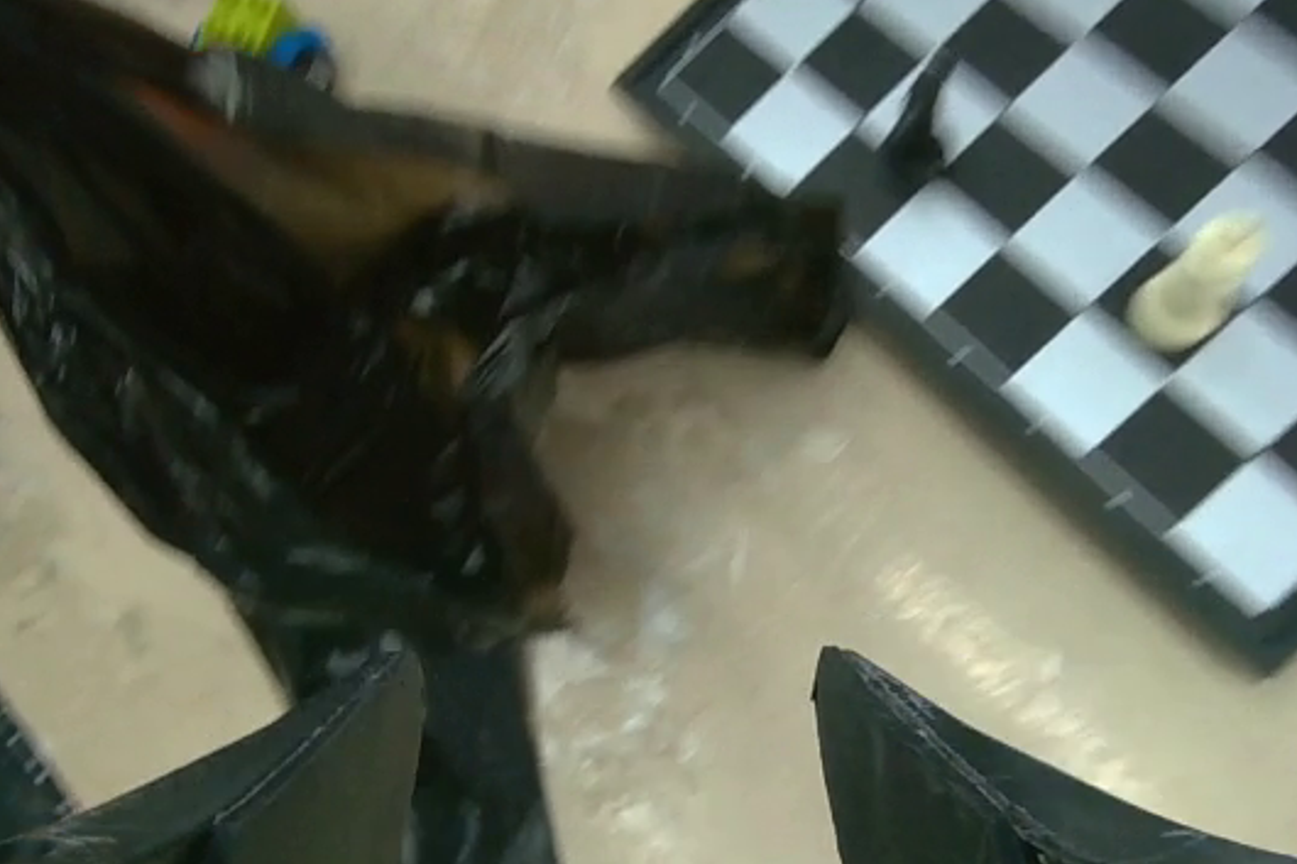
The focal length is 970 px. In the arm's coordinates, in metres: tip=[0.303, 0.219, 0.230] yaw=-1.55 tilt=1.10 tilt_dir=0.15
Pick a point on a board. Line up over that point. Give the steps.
Board: pixel (1134, 99)
Spot straight below the gripper: (762, 724)
Offset right in the picture ≈ 0.137 m
Offset up in the picture ≈ 0.209 m
Picture right, in the arm's axes = (cos(yaw), sin(yaw)) = (cos(-1.55), sin(-1.55)) = (0.021, -1.000)
Picture up, in the arm's axes = (-sin(yaw), cos(yaw)) = (1.000, 0.021)
Move = offset right × picture right + offset up × picture up = 0.137 × (0.021, -1.000) + 0.209 × (1.000, 0.021) = (0.212, -0.133) m
New position = tip + move = (0.303, 0.219) + (0.212, -0.133) = (0.515, 0.086) m
Distance to move = √(0.212² + (-0.133)²) = 0.250 m
Already lined up (within 0.02 m)? 0.250 ≥ 0.02, so no
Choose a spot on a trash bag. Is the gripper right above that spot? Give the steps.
Trash bag: pixel (292, 307)
Spot straight below the gripper: (762, 724)
Offset right in the picture ≈ -0.095 m
Offset up in the picture ≈ 0.096 m
Picture right, in the arm's axes = (cos(yaw), sin(yaw)) = (cos(-1.55), sin(-1.55)) = (0.021, -1.000)
Picture up, in the arm's axes = (-sin(yaw), cos(yaw)) = (1.000, 0.021)
Move = offset right × picture right + offset up × picture up = -0.095 × (0.021, -1.000) + 0.096 × (1.000, 0.021) = (0.094, 0.097) m
New position = tip + move = (0.303, 0.219) + (0.094, 0.097) = (0.397, 0.316) m
Distance to move = √(0.094² + 0.097²) = 0.135 m
Lined up (within 0.02 m)? 0.135 ≥ 0.02, so no
